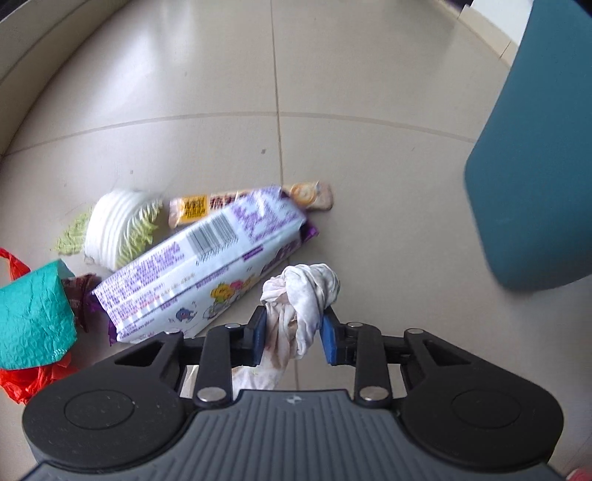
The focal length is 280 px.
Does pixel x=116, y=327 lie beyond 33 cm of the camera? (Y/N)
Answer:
N.
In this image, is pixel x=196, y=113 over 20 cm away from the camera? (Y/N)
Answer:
Y.
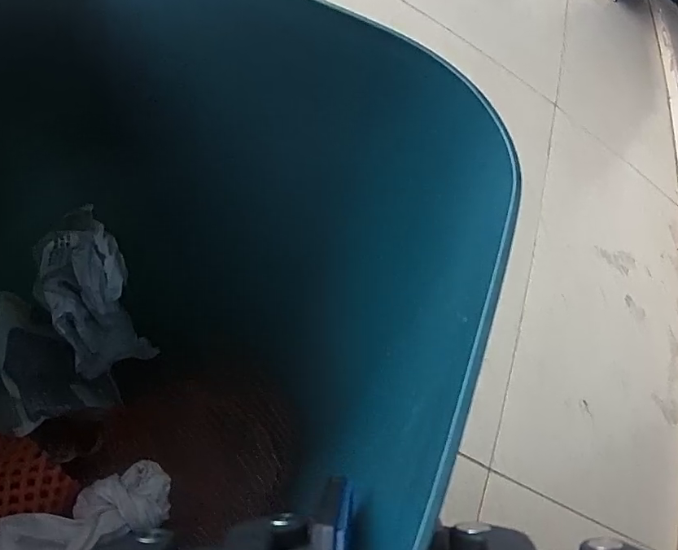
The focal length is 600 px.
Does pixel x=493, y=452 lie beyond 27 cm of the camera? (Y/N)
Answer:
Y.
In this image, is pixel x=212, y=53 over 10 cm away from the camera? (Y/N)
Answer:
Y.
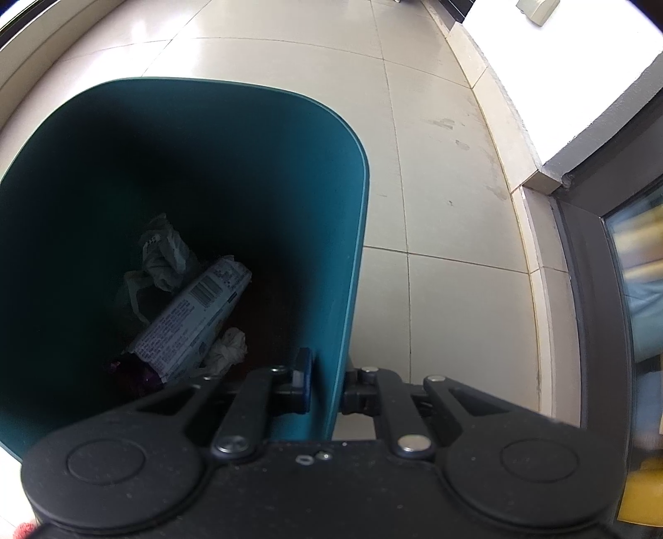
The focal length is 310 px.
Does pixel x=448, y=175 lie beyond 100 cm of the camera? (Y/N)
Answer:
N.
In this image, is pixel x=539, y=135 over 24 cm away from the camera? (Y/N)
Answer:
Y.
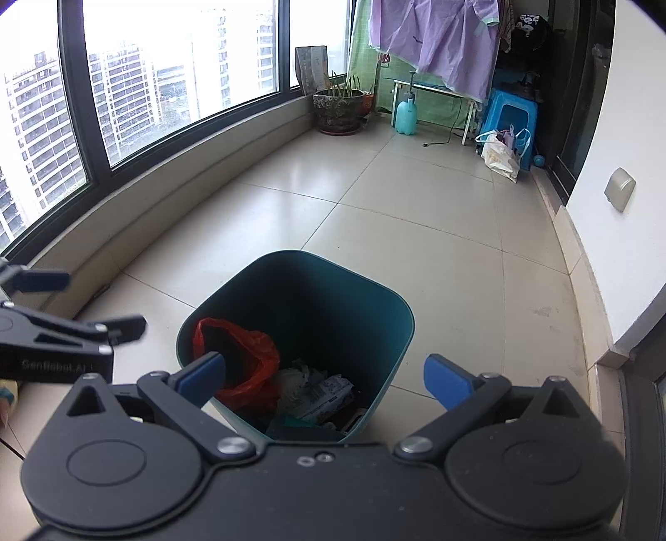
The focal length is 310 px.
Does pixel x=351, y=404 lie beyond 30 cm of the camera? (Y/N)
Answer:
Y.
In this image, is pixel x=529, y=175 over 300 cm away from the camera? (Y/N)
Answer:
N.
